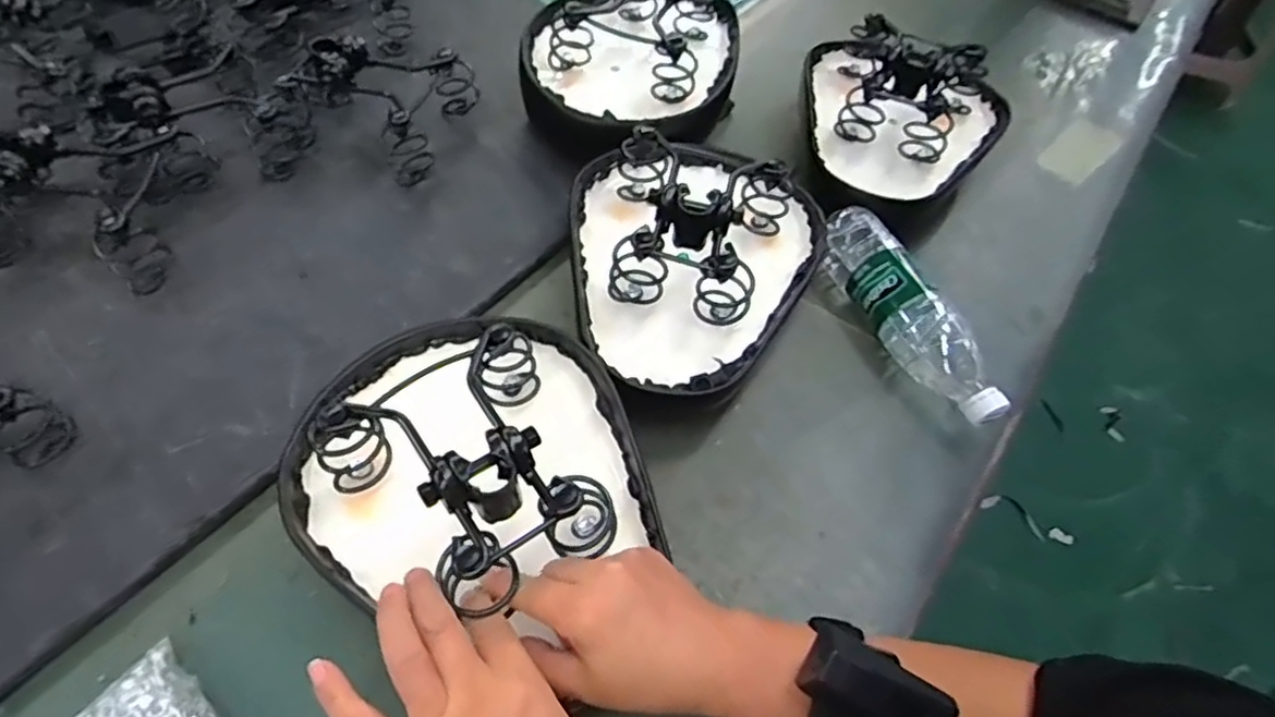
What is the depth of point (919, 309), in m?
0.588
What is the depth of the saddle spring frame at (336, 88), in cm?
68.3
